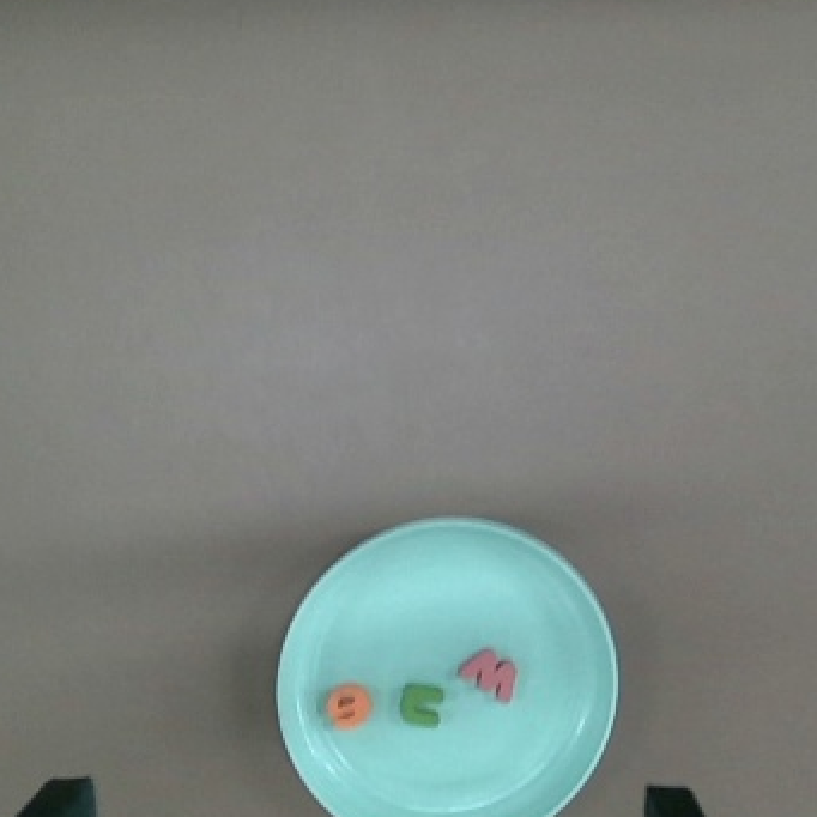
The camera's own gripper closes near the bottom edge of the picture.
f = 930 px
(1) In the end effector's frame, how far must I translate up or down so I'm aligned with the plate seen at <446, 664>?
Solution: 10.5 centimeters down
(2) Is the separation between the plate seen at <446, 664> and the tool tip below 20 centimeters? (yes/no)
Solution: no
